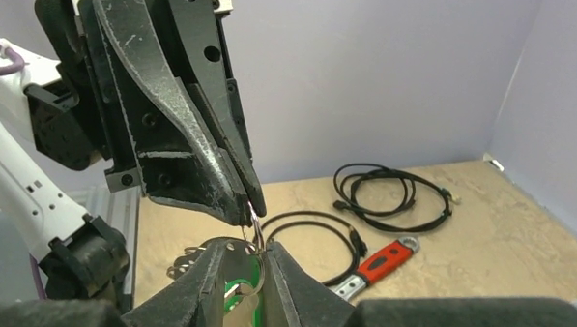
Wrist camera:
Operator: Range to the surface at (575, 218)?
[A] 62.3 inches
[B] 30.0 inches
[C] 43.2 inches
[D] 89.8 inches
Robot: B
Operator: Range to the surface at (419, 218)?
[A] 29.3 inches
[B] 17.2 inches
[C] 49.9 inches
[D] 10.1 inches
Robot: A
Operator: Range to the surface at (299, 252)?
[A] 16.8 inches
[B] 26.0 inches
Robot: B
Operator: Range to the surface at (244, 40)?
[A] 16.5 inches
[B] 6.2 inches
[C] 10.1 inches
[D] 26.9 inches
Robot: D
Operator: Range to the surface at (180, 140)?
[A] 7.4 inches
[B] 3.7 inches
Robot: A
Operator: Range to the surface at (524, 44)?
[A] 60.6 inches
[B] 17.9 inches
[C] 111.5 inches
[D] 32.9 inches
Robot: D
